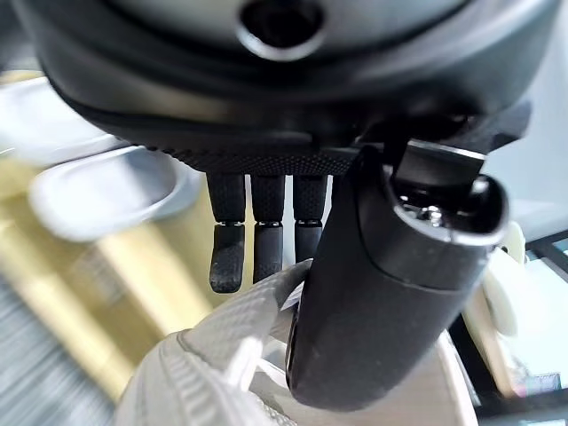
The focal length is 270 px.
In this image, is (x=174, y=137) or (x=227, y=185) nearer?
(x=174, y=137)

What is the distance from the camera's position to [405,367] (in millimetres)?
66

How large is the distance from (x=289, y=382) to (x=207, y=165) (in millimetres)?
76

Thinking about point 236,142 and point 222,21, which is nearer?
point 222,21

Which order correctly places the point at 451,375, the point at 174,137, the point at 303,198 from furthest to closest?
the point at 303,198
the point at 451,375
the point at 174,137

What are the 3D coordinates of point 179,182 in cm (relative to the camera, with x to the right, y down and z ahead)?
(-13.9, -4.9, 31.8)

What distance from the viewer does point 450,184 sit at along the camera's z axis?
52mm

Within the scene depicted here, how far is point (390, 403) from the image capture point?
0.090 meters

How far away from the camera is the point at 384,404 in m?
0.092

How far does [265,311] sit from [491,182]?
61 mm

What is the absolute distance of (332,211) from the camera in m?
0.063

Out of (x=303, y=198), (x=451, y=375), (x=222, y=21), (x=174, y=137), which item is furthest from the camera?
(x=303, y=198)

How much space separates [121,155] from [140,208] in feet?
0.186

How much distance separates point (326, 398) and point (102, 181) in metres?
0.285

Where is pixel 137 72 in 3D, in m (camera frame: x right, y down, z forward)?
(-0.027, -0.026, 0.046)

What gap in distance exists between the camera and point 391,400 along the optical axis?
0.090m

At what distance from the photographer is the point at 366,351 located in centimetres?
6.5

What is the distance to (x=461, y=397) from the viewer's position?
0.268ft

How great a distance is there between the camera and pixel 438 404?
0.272 feet

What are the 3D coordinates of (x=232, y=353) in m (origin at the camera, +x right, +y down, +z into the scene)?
(-0.015, 0.029, 0.061)

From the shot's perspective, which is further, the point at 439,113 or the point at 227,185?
the point at 227,185

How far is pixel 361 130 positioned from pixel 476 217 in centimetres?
2.8
